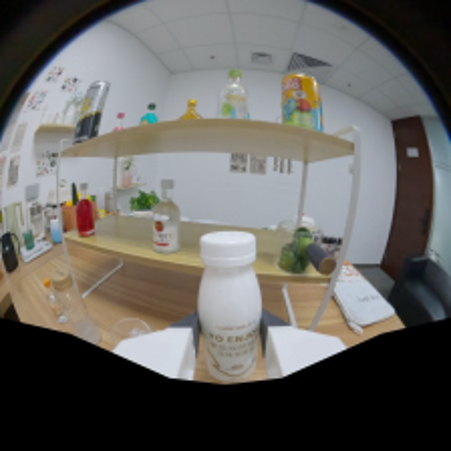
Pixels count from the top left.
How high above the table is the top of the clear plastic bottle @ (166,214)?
252mm
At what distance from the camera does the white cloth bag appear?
303mm
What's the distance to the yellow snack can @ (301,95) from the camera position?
150mm
